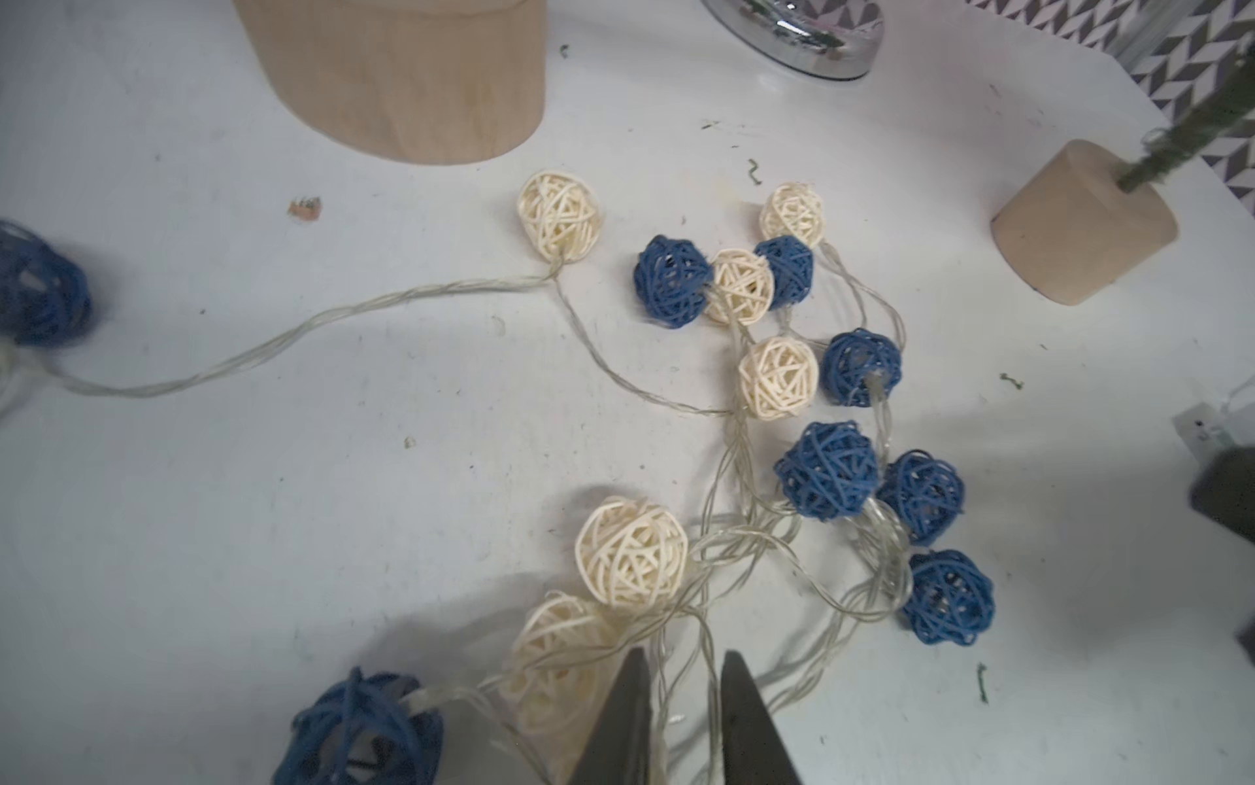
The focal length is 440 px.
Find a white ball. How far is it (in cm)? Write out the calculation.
Pixel: (634, 541)
Endpoints: (577, 542), (684, 567)
Size in pixels = √((684 - 577)² + (567 - 542)²) = 110 px
Real size ≈ 3.0 cm
Distance = focal length · real size / size in pixels = 440 · 3.0 / 110 = 12.0 cm
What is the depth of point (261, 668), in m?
0.106
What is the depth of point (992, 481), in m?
0.197
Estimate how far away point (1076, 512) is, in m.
0.204
